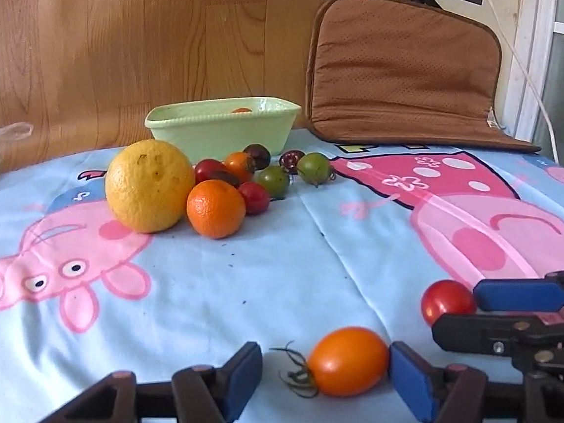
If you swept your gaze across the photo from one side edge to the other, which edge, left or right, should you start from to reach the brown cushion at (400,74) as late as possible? Left.
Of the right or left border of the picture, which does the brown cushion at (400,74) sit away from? Left.
